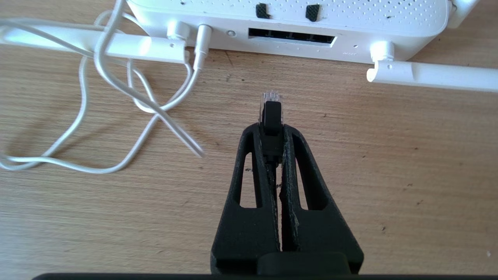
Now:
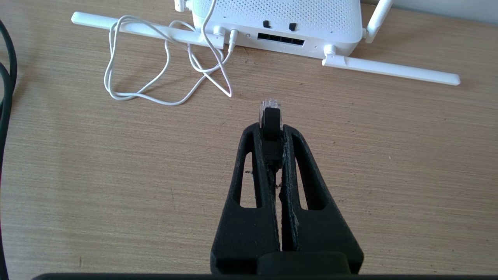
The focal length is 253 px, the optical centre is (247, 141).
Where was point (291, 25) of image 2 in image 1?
[309, 9]
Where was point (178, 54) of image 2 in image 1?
[113, 73]
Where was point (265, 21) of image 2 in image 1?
[260, 6]
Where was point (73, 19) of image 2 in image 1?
out of view
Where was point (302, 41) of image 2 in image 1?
[330, 37]
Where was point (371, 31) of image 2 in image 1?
[463, 6]
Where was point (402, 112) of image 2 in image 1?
out of view
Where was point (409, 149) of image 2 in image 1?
out of view
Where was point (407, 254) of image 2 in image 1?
out of view
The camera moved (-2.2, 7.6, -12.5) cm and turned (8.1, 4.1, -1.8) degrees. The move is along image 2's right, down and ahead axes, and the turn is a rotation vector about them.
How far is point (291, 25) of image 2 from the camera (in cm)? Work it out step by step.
Match in image 1: (309, 9)
Lens distortion: small
With the camera's turn undone = (309, 9) rotated by (-8.1, -4.1, 1.8) degrees = (290, 55)
Shift in y = 55 − 25 = 30 px
Pixels from centre = 55 − 141 = -86 px
Depth = (focal length × move down − pixels from centre × move ahead) / shift = (253 × 7.6 − (-86) × (-12.5)) / 30 = (1922.8 − 1075) / 30 = 847.8 / 30 = 28.3 cm
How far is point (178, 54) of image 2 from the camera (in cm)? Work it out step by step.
Match in image 1: (113, 73)
Lens distortion: small
With the camera's turn undone = (113, 73) rotated by (-8.1, -4.1, 1.8) degrees = (95, 104)
Shift in x = 95 − 178 = -83 px
Pixels from centre = 95 − 247 = -152 px
Depth = (focal length × move right − pixels from centre × move ahead) / shift = (253 × (-2.2) − (-152) × (-12.5)) / (-83) = (-556.6 − 1900) / (-83) = -2456.6 / (-83) = 29.6 cm
